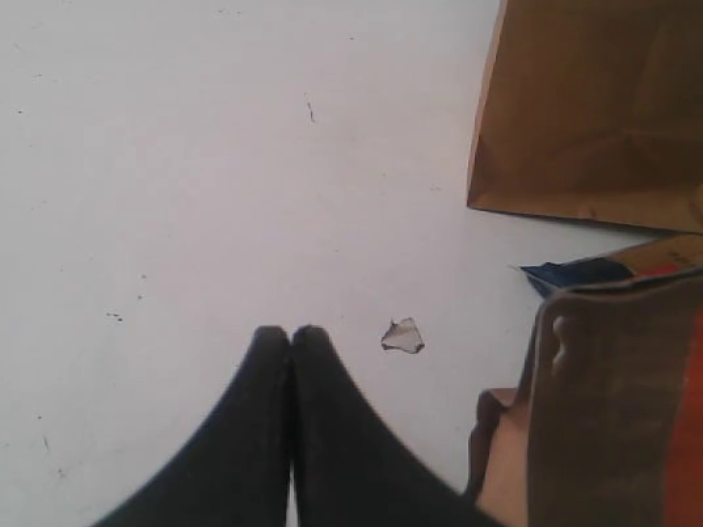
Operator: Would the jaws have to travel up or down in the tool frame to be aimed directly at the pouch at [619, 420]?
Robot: Down.
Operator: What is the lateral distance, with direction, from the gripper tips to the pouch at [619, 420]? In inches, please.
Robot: Right by 2.8 inches.
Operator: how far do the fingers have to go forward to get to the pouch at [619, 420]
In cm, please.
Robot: 1.6 centimeters.
